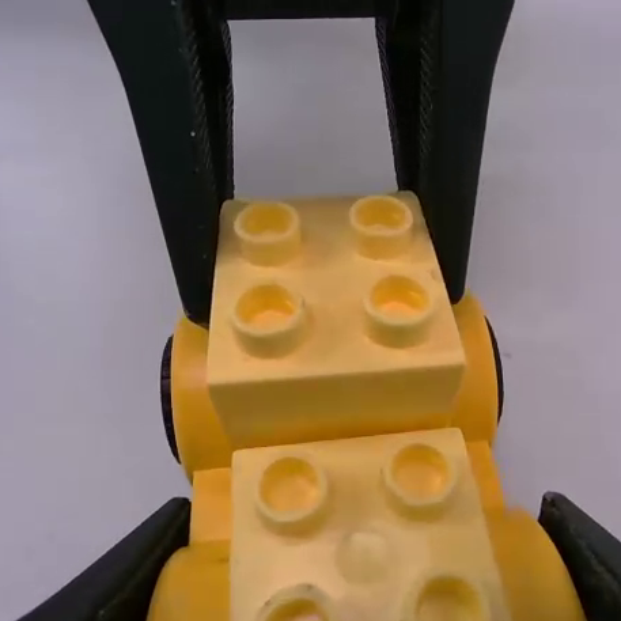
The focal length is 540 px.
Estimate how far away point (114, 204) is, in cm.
16.1
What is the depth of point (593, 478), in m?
0.112
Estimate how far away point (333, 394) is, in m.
0.069
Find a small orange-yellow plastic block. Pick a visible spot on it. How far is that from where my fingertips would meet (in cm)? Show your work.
Where the fingertips would meet: at (367, 527), depth ≈ 9.5 cm
Small orange-yellow plastic block: at (363, 549), depth ≈ 6.2 cm
Forward = object depth - fingertip depth = 6.2 - 9.5 = -3.3 cm
Right of the fingertips ≈ -0.1 cm
Down from the fingertips ≈ -1.0 cm
Distance = √(forward² + right² + down²) = √((-3.3)² + (-0.1)² + (-1.0)²) = 3.4 cm
